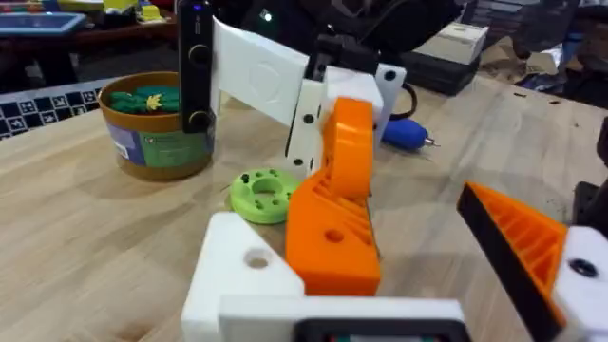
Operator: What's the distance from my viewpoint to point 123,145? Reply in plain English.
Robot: From the viewpoint of this photo, point 123,145 is 0.414 meters away.
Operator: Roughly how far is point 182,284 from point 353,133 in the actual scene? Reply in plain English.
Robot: The distance separating point 182,284 and point 353,133 is roughly 0.244 meters.
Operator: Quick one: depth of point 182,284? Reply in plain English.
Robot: The z-distance from the camera to point 182,284 is 0.328 meters.
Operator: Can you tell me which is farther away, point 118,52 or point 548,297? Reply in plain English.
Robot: Measured from the camera, the farther of point 118,52 and point 548,297 is point 118,52.
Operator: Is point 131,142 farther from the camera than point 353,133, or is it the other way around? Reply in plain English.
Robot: Between point 353,133 and point 131,142, the one that lies farther from the camera is point 131,142.
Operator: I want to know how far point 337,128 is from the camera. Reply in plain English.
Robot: Along the camera's viewing axis, point 337,128 is 0.172 meters out.
